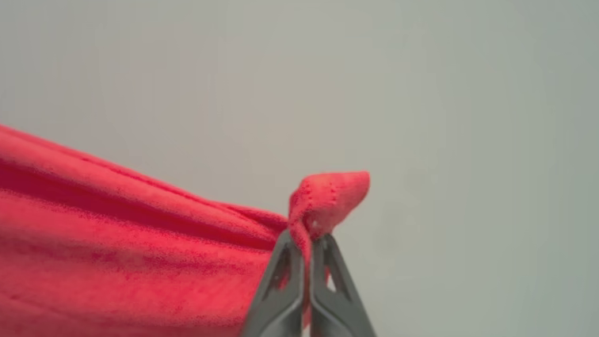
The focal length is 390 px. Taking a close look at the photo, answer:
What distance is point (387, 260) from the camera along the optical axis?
0.857ft

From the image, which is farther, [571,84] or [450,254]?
[450,254]

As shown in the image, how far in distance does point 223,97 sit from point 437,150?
133 mm

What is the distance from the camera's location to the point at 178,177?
25.7 cm

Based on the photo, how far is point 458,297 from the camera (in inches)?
10.49

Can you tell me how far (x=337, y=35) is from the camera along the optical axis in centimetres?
22.5

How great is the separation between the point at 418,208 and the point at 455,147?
44 mm

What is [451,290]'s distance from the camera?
10.41 inches

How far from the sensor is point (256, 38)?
22.9cm

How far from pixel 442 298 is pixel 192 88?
0.716 feet

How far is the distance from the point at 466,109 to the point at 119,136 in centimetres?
21.5

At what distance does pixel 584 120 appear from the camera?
22.6 centimetres

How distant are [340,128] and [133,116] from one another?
0.130 metres

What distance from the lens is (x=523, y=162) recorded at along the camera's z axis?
23.5 cm

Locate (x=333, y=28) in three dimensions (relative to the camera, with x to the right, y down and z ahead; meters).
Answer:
(0.019, -0.077, 0.225)

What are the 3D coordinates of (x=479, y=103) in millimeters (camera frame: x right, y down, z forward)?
(103, -37, 228)

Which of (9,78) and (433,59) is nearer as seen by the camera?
(433,59)

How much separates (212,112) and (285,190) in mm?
67

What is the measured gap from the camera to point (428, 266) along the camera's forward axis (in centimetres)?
26.0

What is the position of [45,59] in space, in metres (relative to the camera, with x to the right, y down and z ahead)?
(-0.158, -0.068, 0.243)
